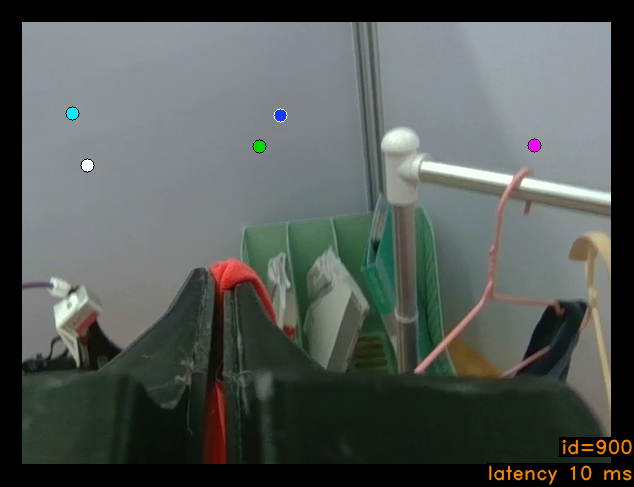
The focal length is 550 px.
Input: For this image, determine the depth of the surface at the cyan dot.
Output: approximately 87.6 cm
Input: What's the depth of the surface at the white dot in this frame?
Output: approximately 92.4 cm
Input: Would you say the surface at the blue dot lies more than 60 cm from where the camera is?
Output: yep
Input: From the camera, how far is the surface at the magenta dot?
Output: approximately 80.2 cm
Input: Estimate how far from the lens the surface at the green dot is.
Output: approximately 101.7 cm
